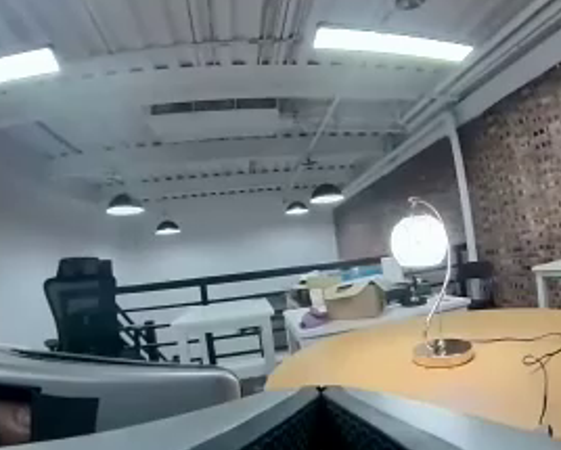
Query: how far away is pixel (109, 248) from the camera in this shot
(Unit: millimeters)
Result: Looks like 5348 mm.
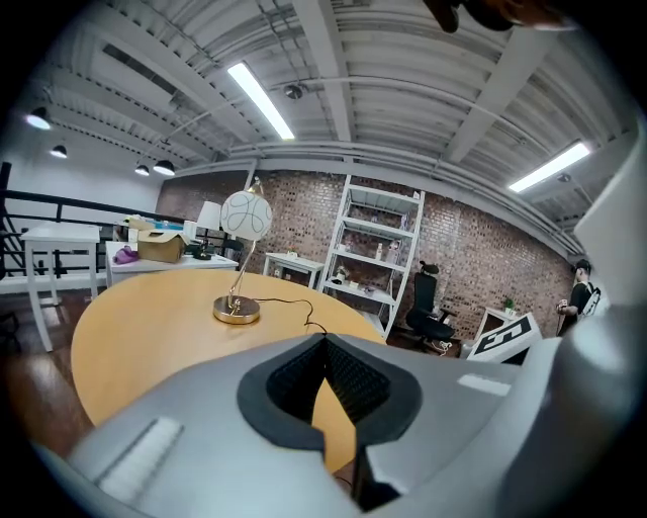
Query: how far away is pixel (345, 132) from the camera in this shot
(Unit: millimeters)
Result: Looks like 1718 mm.
